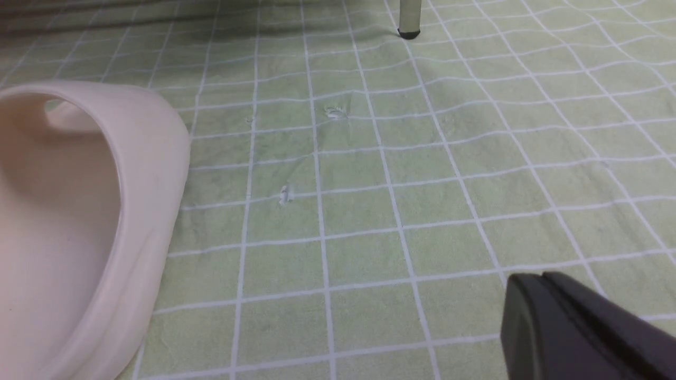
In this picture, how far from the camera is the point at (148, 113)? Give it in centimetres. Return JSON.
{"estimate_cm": 31.1}
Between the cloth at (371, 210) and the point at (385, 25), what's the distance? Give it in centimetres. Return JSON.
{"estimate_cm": 26.6}
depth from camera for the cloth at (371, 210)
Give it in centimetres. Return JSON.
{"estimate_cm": 30.6}
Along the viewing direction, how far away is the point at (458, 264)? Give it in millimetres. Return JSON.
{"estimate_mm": 272}
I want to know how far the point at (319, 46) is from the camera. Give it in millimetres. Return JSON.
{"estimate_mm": 470}
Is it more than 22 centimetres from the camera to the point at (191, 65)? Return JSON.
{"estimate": true}
